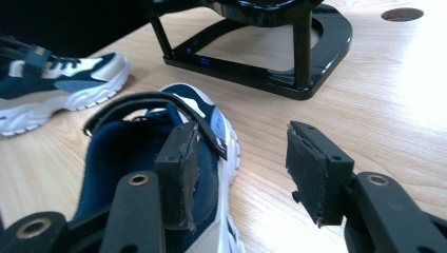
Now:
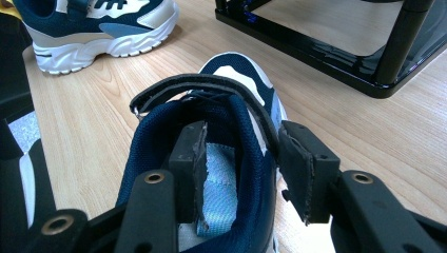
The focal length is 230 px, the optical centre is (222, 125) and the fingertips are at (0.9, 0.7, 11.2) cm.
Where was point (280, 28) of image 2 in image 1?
[220, 62]
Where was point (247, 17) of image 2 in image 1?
[191, 58]
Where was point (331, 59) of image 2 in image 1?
[262, 77]
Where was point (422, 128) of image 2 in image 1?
[338, 115]
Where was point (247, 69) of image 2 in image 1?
[189, 93]
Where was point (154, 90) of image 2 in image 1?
[103, 112]
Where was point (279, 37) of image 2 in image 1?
[220, 68]
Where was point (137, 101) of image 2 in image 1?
[88, 124]
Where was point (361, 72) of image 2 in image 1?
[286, 82]
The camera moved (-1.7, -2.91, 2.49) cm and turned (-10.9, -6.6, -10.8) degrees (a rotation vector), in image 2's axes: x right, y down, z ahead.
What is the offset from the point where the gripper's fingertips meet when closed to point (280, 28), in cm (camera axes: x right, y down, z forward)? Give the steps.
Match in image 1: (220, 62)
Lens distortion: small, but the shift is too small to rely on once the turn is undone
Depth ≈ 28.5 cm
Right of the camera = (x - centre x) * depth / focal length = (280 - 222) * 28.5 / 230 = 7.2 cm
Down from the camera = (y - centre y) * depth / focal length = (28 - 125) * 28.5 / 230 = -12.0 cm
Offset = (right, down, depth) - fingertips = (7.2, -12.0, 28.5) - (0.9, 0.7, 11.2) = (6.3, -12.7, 17.3) cm
Would closing now pinch that exact spot? no
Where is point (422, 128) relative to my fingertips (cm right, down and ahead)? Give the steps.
Match in image 1: (338, 115)
Lens distortion: small
Without the rotation = (338, 115) rotated by (10.9, 6.6, 10.8) degrees = (380, 95)
Disparity in x = 380 - 422 = -42 px
Pixels from centre = 380 - 222 = 158 px
Depth = (focal length * move right - pixels from centre * move ahead) / disparity = (230 * (-1.7) - 158 * 2.49) / (-42) = (-391 - 393.42) / (-42) = -784.42 / (-42) = 18.7 cm
Right of the camera = (x - centre x) * depth / focal length = (422 - 222) * 18.7 / 230 = 16.3 cm
Down from the camera = (y - centre y) * depth / focal length = (128 - 125) * 18.7 / 230 = 0.2 cm
Offset = (right, down, depth) - fingertips = (16.3, 0.2, 18.7) - (0.9, 0.7, 11.2) = (15.4, -0.5, 7.5) cm
Would closing now pinch that exact spot? no
